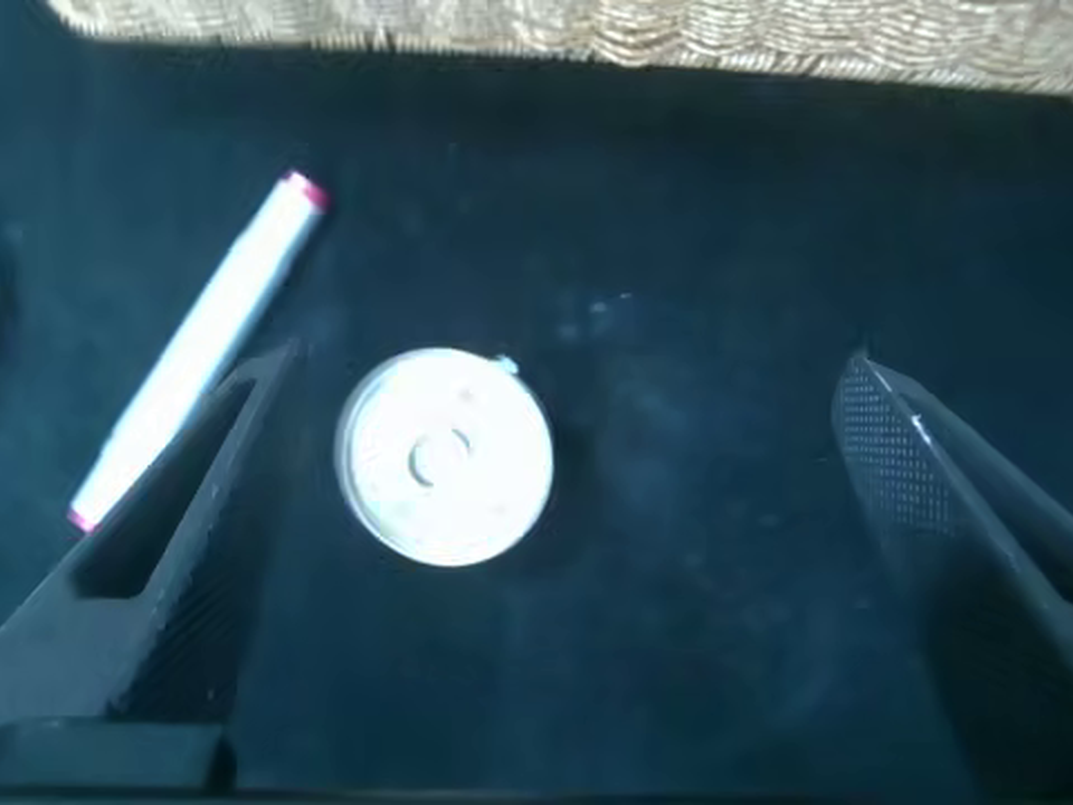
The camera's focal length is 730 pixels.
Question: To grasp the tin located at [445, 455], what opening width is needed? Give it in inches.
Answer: 2.7 inches.

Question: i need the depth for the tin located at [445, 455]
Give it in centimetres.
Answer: 22.4 centimetres.

